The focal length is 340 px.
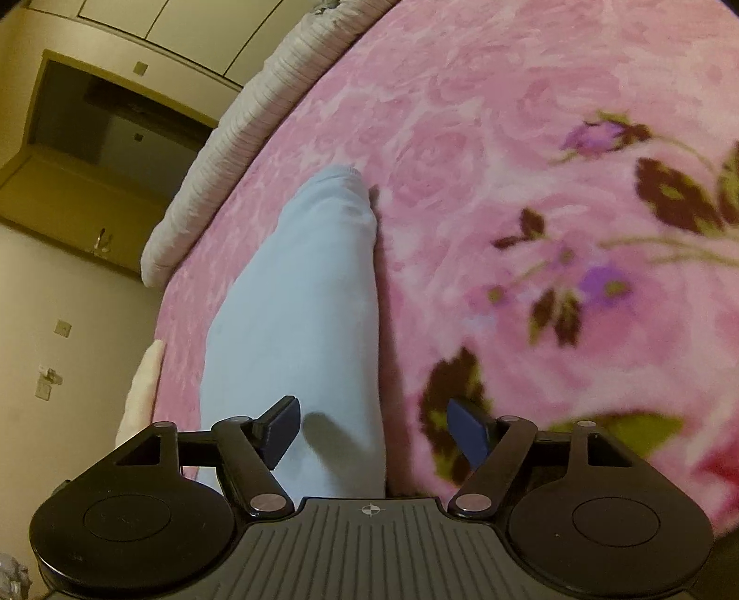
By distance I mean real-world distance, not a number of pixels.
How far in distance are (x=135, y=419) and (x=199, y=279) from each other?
386mm

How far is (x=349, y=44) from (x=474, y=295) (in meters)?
0.68

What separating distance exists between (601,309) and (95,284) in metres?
2.33

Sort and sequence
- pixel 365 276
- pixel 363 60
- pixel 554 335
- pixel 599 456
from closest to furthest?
pixel 599 456 → pixel 554 335 → pixel 365 276 → pixel 363 60

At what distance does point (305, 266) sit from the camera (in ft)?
0.77

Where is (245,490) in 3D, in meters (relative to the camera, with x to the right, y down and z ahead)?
(-0.025, 0.038, 0.059)

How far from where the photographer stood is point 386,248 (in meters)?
0.26

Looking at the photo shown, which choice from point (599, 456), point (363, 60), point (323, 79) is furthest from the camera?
point (323, 79)

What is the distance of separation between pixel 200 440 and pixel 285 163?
0.57 meters

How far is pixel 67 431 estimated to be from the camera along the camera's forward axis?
3.877ft

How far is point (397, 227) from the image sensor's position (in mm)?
255

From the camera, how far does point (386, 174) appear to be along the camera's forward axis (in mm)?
297

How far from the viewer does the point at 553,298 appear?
0.14 m

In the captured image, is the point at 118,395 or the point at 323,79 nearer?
the point at 323,79

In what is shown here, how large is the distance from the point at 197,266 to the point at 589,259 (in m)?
0.93

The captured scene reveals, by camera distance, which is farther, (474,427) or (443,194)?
(443,194)

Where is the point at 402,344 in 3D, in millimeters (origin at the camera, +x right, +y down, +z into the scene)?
(20, 26, 206)

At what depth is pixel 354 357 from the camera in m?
0.19

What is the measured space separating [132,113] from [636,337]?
248.1 centimetres

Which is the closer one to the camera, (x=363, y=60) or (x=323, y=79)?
(x=363, y=60)

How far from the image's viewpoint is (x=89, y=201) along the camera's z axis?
1537mm

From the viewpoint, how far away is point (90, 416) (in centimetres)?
132.7

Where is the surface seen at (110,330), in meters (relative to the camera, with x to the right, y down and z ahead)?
(-1.507, 0.151, 1.641)
